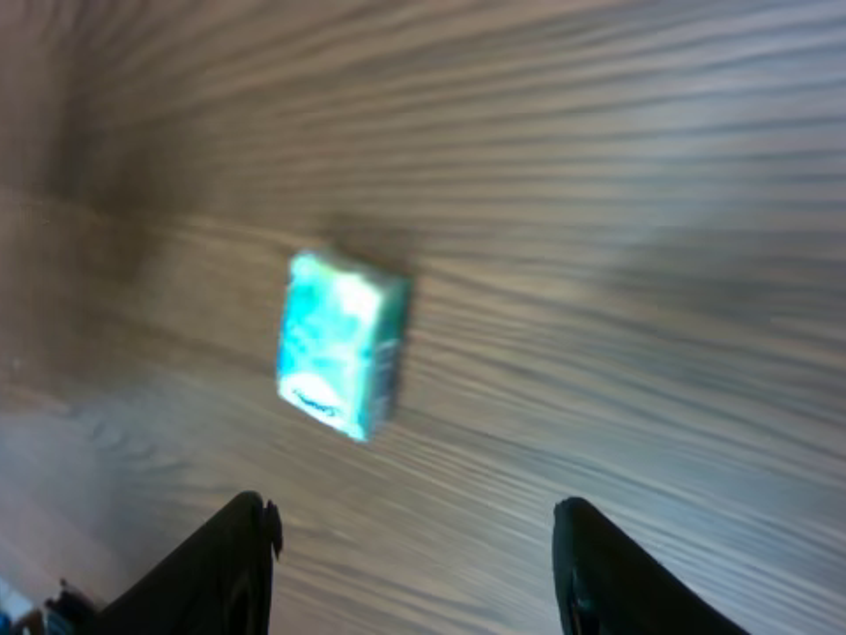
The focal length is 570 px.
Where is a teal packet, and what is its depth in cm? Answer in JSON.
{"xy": [348, 298], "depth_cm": 23.7}
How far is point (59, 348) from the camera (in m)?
0.428
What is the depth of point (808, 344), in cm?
18.0
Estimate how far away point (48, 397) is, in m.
0.454
